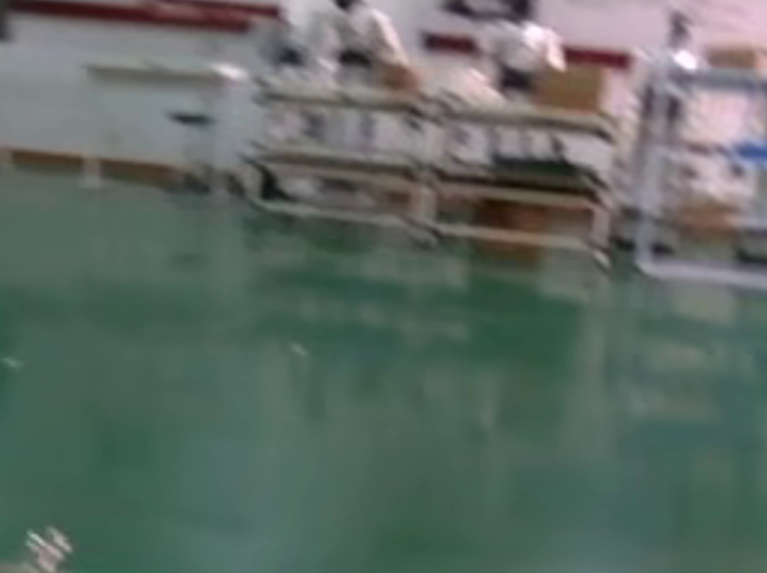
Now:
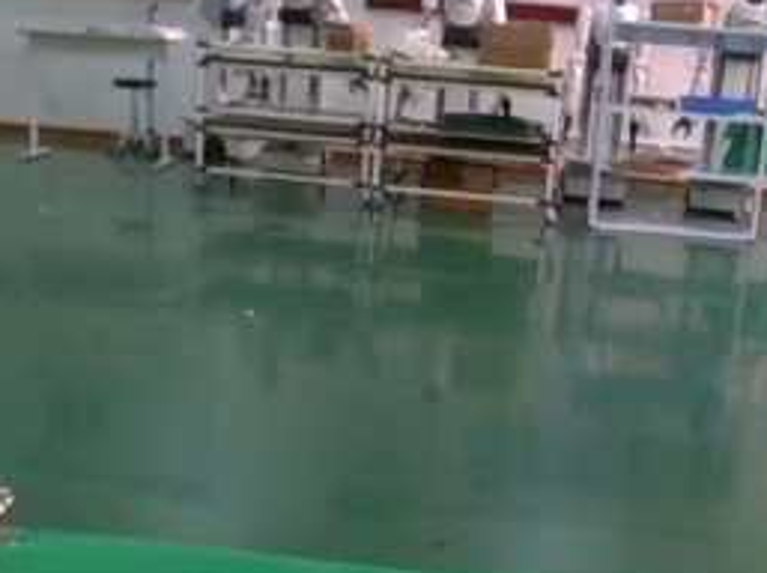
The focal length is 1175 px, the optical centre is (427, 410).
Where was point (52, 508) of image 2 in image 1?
[98, 544]
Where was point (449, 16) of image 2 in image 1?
[503, 59]
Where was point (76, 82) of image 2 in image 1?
[135, 116]
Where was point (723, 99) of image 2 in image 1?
out of view
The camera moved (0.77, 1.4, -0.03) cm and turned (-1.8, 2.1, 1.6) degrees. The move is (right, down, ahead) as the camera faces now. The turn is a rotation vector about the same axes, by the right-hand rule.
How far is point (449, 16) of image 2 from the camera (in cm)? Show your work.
Match in image 1: (503, 59)
Lens distortion: small
Corrected for the turn = (503, 59) rotated by (1.8, -2.1, -1.6) degrees = (450, 18)
Disparity in y = 18 − 16 = 2 px, too small to triangulate
Depth by eye ≈ 596.7 cm
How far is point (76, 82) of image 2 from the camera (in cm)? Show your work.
Match in image 1: (135, 116)
Lens distortion: small
Corrected for the turn = (135, 116) rotated by (1.8, -2.1, -1.6) degrees = (77, 82)
Disparity in x = 77 − 76 = 1 px, too small to triangulate
Depth by eye ≈ 639.3 cm
